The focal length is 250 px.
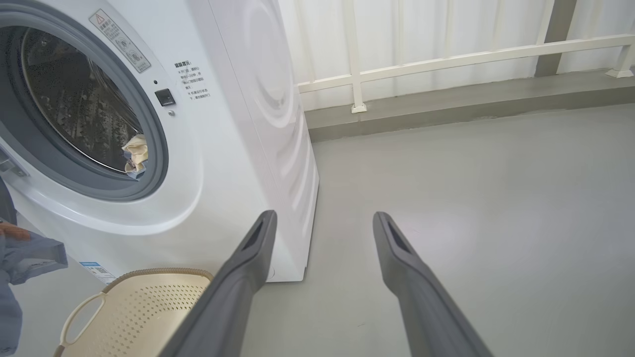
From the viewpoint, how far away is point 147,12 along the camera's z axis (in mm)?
253

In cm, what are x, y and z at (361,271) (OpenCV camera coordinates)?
(10.1, 21.5, 53.7)

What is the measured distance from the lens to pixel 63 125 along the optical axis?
1.522 ft

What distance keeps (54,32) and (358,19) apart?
0.943 metres

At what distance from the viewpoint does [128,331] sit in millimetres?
501

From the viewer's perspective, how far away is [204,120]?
0.321 meters

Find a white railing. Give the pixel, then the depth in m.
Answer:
(446, 54), 0.984 m

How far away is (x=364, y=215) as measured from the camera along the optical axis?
0.679 m

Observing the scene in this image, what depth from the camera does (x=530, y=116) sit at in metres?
0.909

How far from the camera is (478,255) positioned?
0.508 m

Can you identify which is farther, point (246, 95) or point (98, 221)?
point (98, 221)

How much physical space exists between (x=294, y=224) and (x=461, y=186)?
0.501m

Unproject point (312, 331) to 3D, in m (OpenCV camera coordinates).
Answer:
(-0.008, 0.299, 0.457)

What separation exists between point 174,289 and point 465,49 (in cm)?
128.9

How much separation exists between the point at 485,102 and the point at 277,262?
0.989m

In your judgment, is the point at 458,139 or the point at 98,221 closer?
the point at 98,221

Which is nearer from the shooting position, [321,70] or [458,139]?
[458,139]

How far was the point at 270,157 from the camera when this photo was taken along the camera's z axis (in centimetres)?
42.3
